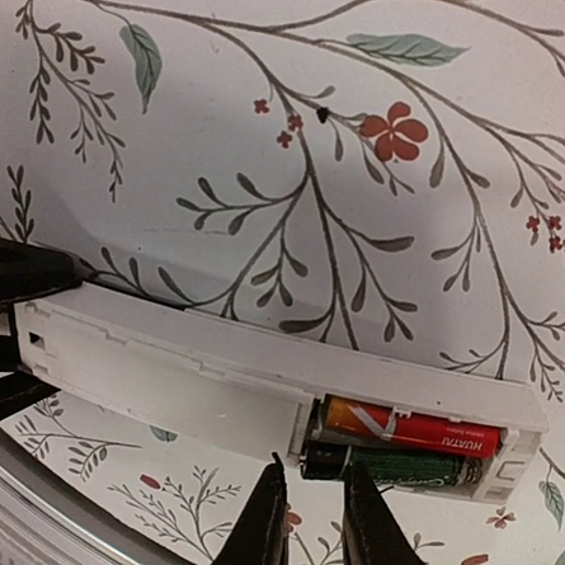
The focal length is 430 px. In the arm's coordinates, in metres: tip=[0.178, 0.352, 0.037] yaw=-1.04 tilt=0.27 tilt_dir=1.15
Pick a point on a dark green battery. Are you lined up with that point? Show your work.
Dark green battery: pixel (409, 469)
Spot straight below the gripper: (329, 413)
Error right in the picture ~ 0.022 m
Error up in the picture ~ 0.001 m
Picture right, in the arm's axes = (cos(yaw), sin(yaw)) = (cos(-1.04), sin(-1.04)) = (0.506, -0.862)
Picture up, in the arm's axes = (-sin(yaw), cos(yaw)) = (0.862, 0.506)
Move = error right * picture right + error up * picture up = 0.022 * (0.506, -0.862) + 0.001 * (0.862, 0.506) = (0.012, -0.018) m
New position = tip + move = (0.178, 0.352) + (0.012, -0.018) = (0.190, 0.334) m
Length of the move = sqrt(0.012**2 + (-0.018)**2) = 0.022 m
Lined up (within 0.02 m)? 0.022 >= 0.02, so no
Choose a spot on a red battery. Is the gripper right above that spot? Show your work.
Red battery: pixel (425, 432)
Spot straight below the gripper: (329, 413)
Error right in the picture ~ 0.026 m
Error up in the picture ~ 0.011 m, ignoring height (the point only appears below the landing spot because of the viewpoint)
Picture right, in the arm's axes = (cos(yaw), sin(yaw)) = (cos(-1.04), sin(-1.04)) = (0.506, -0.862)
Picture up, in the arm's axes = (-sin(yaw), cos(yaw)) = (0.862, 0.506)
Move = error right * picture right + error up * picture up = 0.026 * (0.506, -0.862) + 0.011 * (0.862, 0.506) = (0.023, -0.017) m
New position = tip + move = (0.178, 0.352) + (0.023, -0.017) = (0.201, 0.335) m
Length of the move = sqrt(0.023**2 + (-0.017)**2) = 0.029 m
Lined up (within 0.02 m)? 0.029 >= 0.02, so no
